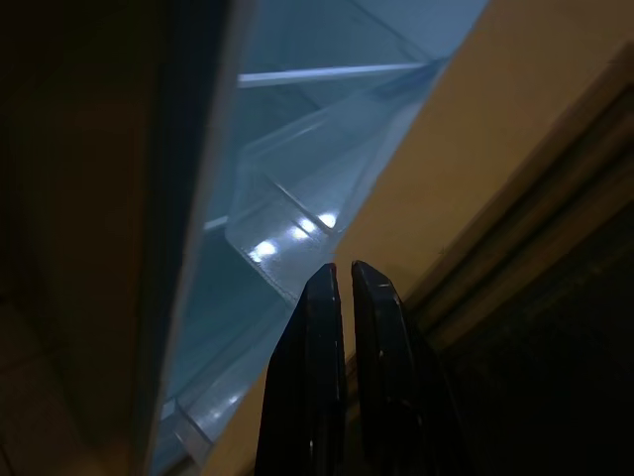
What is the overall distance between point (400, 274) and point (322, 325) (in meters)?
0.033

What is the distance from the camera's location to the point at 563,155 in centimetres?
7.7

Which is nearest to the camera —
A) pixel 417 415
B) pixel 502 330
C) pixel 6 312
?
pixel 417 415

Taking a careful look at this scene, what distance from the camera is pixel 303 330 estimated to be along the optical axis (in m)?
0.078

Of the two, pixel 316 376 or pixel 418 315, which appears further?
pixel 418 315

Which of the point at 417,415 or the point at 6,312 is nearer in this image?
the point at 417,415

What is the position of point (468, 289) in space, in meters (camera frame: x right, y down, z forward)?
(0.037, 0.012, 0.097)

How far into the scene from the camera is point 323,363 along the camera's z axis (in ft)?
0.236

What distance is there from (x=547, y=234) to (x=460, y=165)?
24 mm

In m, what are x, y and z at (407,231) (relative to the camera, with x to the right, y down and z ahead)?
(0.023, -0.002, 0.101)

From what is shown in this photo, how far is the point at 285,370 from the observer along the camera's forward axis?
0.074 m

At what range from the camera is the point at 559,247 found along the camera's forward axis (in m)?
0.083

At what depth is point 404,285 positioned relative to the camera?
0.102 meters

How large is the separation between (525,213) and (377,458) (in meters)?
0.058

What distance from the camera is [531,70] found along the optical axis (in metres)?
0.075

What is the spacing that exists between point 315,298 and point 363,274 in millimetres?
12

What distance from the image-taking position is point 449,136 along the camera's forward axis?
0.090 meters

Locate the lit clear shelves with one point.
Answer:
(297, 199)
